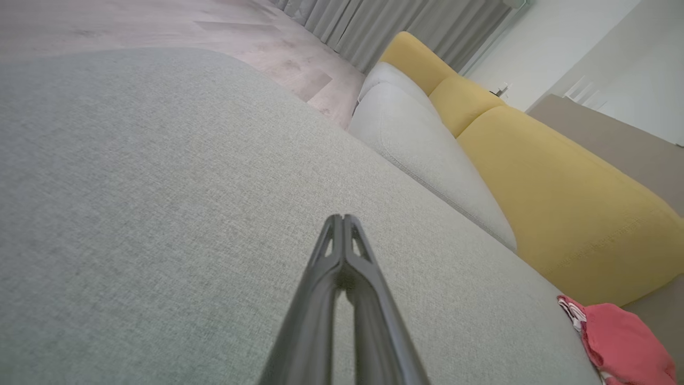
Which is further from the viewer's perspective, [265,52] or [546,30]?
[546,30]

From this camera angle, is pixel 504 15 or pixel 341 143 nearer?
pixel 341 143

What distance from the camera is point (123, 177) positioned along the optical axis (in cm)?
16.2

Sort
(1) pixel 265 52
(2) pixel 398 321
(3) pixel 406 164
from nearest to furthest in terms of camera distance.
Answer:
(2) pixel 398 321
(3) pixel 406 164
(1) pixel 265 52

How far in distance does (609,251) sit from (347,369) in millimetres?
833

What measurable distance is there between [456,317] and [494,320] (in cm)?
6.9

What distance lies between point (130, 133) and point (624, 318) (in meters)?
0.701

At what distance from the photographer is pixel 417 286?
9.70 inches

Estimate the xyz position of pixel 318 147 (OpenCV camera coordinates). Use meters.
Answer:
(-0.029, -0.071, 0.326)

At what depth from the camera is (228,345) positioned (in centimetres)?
13.8

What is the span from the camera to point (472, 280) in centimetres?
31.0

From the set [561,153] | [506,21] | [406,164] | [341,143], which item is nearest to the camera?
[341,143]

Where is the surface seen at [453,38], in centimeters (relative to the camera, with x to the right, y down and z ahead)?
(137.6, -203.4, 312.7)

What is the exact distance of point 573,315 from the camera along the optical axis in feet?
1.431

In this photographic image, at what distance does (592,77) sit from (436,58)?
1.381 meters

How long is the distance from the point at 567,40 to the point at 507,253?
210.2 cm

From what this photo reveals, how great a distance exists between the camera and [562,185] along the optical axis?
806 millimetres

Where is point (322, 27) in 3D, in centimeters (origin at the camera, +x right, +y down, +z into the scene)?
(-24.0, -223.6, 324.1)

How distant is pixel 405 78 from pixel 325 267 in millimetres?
2449

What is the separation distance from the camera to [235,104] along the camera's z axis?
0.956 feet

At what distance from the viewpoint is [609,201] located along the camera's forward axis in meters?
0.666

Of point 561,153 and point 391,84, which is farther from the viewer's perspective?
point 391,84

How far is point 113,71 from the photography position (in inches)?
8.93
